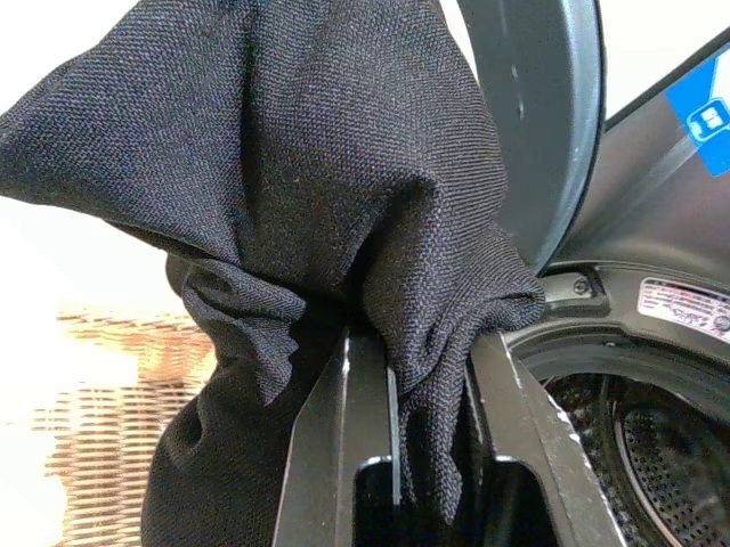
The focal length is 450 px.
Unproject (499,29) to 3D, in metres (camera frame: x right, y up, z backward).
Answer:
(0.068, 0.123, -0.219)

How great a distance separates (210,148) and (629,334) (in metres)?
0.280

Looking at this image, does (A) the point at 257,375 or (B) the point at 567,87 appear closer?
(A) the point at 257,375

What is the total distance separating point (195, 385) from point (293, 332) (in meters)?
0.254

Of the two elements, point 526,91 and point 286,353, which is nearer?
point 286,353

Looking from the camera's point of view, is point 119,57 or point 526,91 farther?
point 526,91

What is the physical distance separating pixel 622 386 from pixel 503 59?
21.6 cm

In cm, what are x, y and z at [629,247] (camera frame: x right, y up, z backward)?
(16.5, 1.8, -27.4)

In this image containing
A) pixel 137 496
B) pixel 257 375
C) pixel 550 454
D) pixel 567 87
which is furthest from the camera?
pixel 137 496

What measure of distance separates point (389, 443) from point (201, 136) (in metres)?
0.069

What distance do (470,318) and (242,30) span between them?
7.3 centimetres

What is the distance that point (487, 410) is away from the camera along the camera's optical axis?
0.251 ft

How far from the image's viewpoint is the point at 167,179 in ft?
0.291

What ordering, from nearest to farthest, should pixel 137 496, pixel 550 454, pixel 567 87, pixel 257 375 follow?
1. pixel 550 454
2. pixel 257 375
3. pixel 567 87
4. pixel 137 496

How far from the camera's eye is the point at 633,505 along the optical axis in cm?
31.5

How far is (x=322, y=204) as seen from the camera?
9.0 centimetres

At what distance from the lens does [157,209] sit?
8.8 centimetres

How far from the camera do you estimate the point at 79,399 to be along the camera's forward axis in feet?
0.921

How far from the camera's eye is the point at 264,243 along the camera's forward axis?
0.328 feet

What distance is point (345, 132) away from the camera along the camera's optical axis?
85 millimetres

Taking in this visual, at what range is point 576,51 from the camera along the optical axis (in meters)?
0.202

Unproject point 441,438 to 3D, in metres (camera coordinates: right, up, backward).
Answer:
(0.014, -0.029, -0.080)

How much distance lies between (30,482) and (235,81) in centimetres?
28.0
